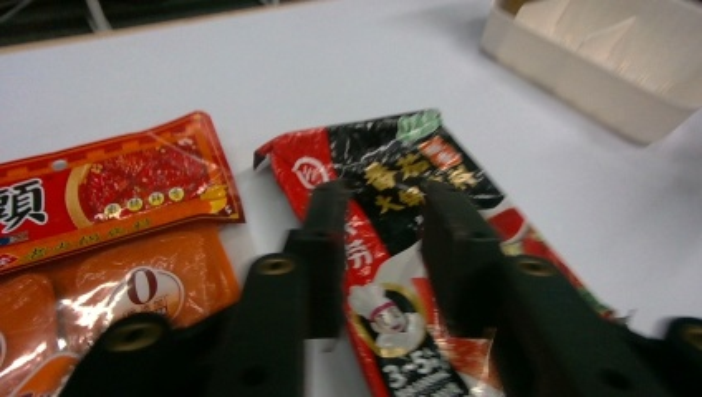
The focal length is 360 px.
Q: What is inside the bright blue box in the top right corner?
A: The box is off-white, not blue, and looks empty.
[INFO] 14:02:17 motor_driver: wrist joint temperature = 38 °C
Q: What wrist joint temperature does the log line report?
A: 38 °C
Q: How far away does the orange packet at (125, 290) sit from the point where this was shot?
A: 17.0cm
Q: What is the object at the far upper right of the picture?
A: An open, off-white box or tray
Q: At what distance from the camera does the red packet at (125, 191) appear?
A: 21.6cm
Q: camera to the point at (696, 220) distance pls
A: 29.3cm
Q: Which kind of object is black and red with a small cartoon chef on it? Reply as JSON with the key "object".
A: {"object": "food packet"}
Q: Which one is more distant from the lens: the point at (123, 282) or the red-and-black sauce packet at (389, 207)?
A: the red-and-black sauce packet at (389, 207)
